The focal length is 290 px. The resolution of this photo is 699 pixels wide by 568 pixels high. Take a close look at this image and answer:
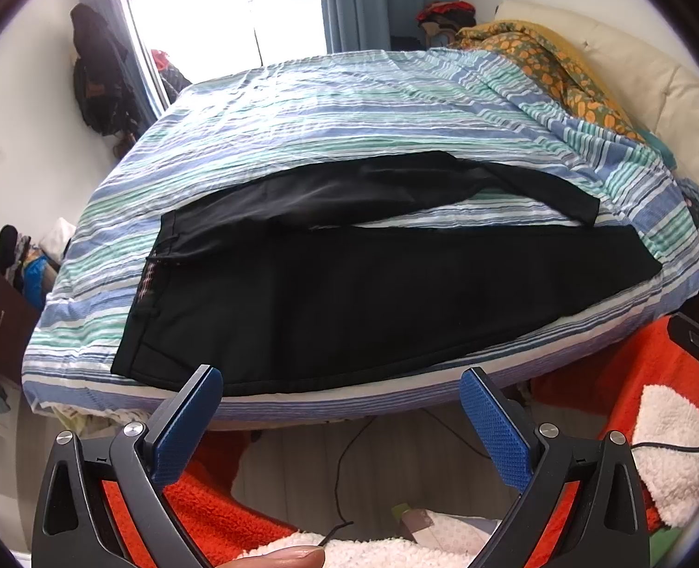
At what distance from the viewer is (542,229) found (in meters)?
0.393

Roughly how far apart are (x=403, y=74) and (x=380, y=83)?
0.174m

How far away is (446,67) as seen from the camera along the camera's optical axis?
3.176 feet

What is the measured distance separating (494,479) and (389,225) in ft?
2.295

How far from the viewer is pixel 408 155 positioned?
1.752 feet

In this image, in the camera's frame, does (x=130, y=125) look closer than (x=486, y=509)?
No

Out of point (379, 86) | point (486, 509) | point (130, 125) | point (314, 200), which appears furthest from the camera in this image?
point (130, 125)

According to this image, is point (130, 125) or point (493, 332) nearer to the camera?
point (493, 332)

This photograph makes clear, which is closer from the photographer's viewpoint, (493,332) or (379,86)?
(493,332)

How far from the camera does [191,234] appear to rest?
0.412 metres

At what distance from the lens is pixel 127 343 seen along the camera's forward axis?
0.985ft

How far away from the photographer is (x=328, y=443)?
0.655 meters

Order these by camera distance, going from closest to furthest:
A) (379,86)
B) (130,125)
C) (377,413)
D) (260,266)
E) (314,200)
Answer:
(377,413) → (260,266) → (314,200) → (379,86) → (130,125)

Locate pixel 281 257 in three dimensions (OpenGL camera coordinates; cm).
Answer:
(-9.1, 3.5, -37.4)

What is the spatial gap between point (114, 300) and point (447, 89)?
3.869ft

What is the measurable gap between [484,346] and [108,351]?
50.9 cm

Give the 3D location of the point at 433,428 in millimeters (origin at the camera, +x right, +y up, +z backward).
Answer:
(222, -376, -656)

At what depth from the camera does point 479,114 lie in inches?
27.94

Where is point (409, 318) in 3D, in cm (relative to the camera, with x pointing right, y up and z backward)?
(6.8, -4.0, -32.0)

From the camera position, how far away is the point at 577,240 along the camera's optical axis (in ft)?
1.229

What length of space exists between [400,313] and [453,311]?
0.064 meters

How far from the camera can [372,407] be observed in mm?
291

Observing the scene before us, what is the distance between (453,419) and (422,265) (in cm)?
52.0
